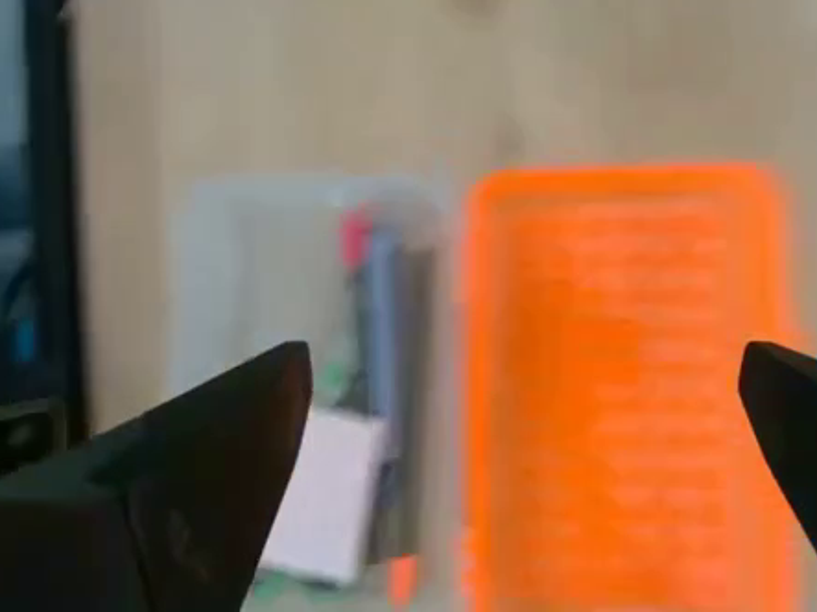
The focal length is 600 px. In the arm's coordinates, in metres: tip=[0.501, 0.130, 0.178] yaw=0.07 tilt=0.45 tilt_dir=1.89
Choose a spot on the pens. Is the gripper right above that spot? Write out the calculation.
Pens: pixel (378, 345)
Where the gripper would land: (526, 349)
Offset right in the image ≈ -0.068 m
Offset up in the image ≈ 0.002 m
Image right, in the arm's axes = (cos(yaw), sin(yaw)) = (cos(0.07), sin(0.07)) = (0.998, 0.070)
Image up, in the arm's axes = (-sin(yaw), cos(yaw)) = (-0.070, 0.998)
Move = offset right × image right + offset up × image up = -0.068 × (0.998, 0.070) + 0.002 × (-0.070, 0.998) = (-0.068, -0.003) m
Goal = tip + move = (0.501, 0.130) + (-0.068, -0.003) = (0.433, 0.127) m
Distance to move = √((-0.068)² + (-0.003)²) = 0.068 m
Lined up (within 0.02 m)? 0.068 ≥ 0.02, so no
